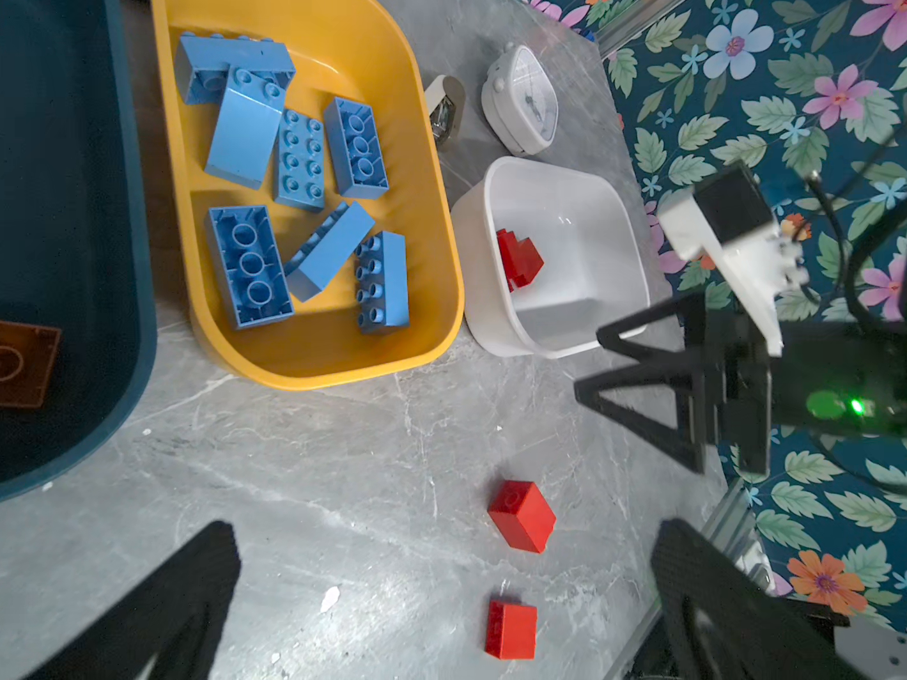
shift to point the jaws at the small white square clock at (518, 99)	6 cm right; 6 cm up.
the small white square clock at (518, 99) offset from the jaw tips along pointing direction	42 cm.
